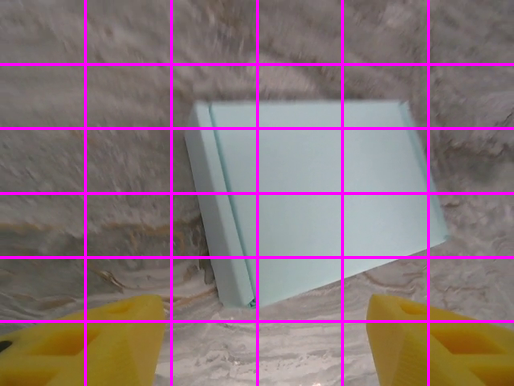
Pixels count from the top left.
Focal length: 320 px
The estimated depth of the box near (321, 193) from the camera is 17 centimeters.
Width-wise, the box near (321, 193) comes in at 10 centimeters.
